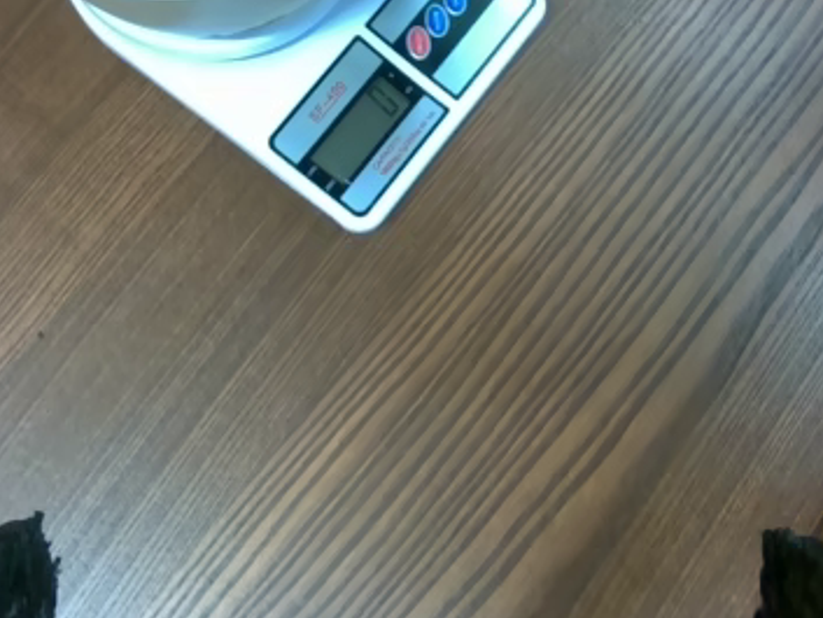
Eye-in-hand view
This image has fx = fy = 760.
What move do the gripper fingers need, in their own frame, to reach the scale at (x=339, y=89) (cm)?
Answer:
left: 3.8, then up: 0.6, then forward: 28.1
